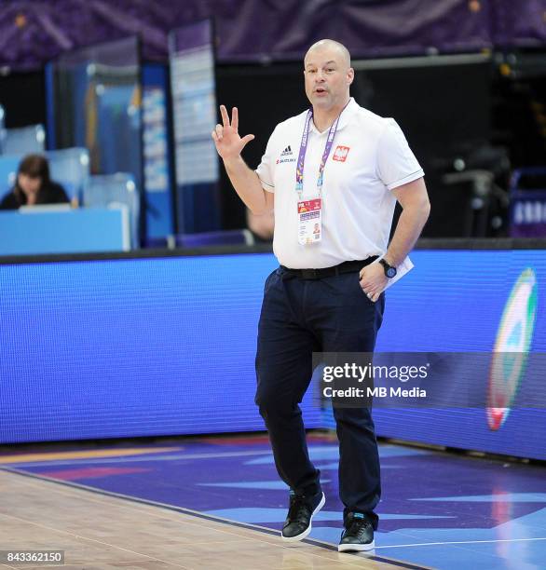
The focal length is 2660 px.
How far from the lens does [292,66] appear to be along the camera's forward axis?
29.9 metres

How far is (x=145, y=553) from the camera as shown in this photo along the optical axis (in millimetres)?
9945

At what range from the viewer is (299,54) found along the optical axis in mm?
28000

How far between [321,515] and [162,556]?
6.21 ft

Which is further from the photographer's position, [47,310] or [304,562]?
[47,310]

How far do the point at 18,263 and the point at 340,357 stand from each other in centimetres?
594

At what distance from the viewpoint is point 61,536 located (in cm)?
1055

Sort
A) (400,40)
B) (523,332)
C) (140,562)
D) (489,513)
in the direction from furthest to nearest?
1. (400,40)
2. (523,332)
3. (489,513)
4. (140,562)

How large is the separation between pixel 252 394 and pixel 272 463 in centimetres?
172

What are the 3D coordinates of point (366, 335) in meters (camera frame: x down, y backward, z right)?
(0.19, -10.08, 0.35)

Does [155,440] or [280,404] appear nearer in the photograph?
[280,404]

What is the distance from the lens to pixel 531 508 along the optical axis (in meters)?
11.8

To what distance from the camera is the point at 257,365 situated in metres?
10.5

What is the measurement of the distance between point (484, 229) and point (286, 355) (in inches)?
807

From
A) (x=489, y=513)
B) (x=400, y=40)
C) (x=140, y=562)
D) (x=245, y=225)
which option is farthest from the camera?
(x=245, y=225)

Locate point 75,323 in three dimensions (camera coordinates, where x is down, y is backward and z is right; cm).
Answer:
(23, -1575, -117)

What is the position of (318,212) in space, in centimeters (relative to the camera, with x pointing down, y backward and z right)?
(-27, -1009, 17)

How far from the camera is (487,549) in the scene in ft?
33.4

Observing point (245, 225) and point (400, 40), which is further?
point (245, 225)

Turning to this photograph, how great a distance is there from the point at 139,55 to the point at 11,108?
6049 millimetres

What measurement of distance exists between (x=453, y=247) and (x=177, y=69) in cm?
1140

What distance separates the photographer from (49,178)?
24.2m

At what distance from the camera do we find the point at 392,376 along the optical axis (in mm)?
13117
